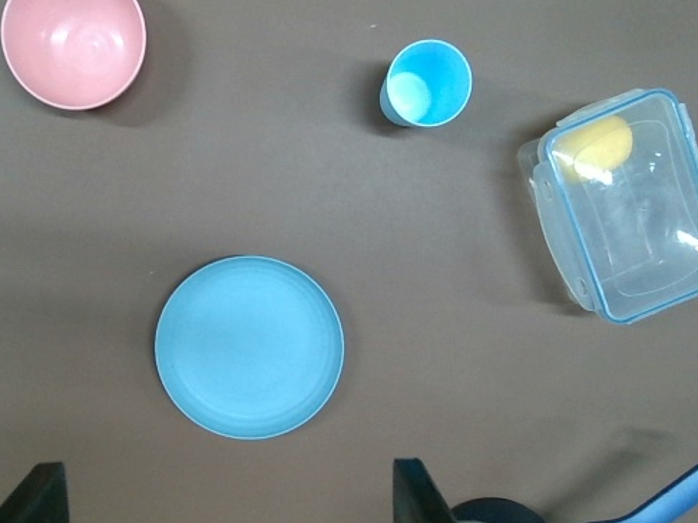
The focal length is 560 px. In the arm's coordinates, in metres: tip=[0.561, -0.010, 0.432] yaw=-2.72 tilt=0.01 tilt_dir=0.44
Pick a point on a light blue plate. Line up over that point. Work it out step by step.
Light blue plate: pixel (250, 346)
Going straight down, the gripper lands at: (260, 274)
Offset right in the picture ≈ -0.013 m
Offset up in the picture ≈ -0.078 m
Picture right, in the arm's axes = (cos(yaw), sin(yaw)) = (cos(-2.72), sin(-2.72)) = (-0.912, -0.409)
Picture up, in the arm's axes = (-sin(yaw), cos(yaw)) = (0.409, -0.912)
Move = offset right × picture right + offset up × picture up = -0.013 × (-0.912, -0.409) + (-0.078) × (0.409, -0.912) = (-0.020, 0.076) m
New position = tip + move = (0.561, -0.010) + (-0.020, 0.076) = (0.541, 0.066) m
Distance to move = √((-0.020)² + 0.076²) = 0.079 m
Lined up to begin with (within 0.02 m)? 0.079 ≥ 0.02, so no
